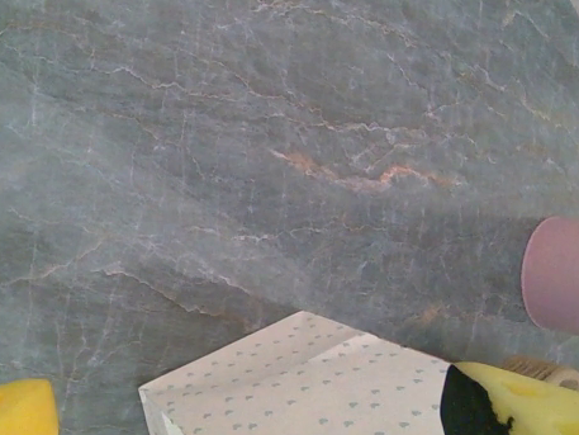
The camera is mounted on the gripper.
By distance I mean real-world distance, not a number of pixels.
distance from the spot at (23,42) to the spot at (250,184):
14 centimeters
the spot at (290,31) camera distance:
30 centimeters
further back: the spot at (250,184) or the spot at (62,420):
the spot at (250,184)
sensor-to-spot at (399,428) distance:
19 centimeters
the spot at (23,42) z distance from camera:
21 centimeters
